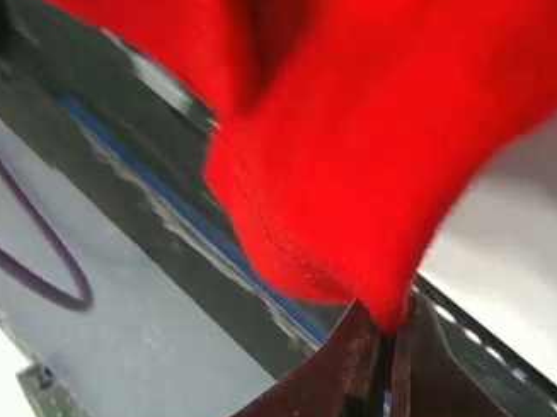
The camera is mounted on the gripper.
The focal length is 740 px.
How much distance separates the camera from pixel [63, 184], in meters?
Roughly 0.421 m from the viewpoint.
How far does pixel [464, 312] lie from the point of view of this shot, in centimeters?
20.4 cm, roughly.
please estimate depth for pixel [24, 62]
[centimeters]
Approximately 37.3 cm.
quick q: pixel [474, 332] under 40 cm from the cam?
Yes
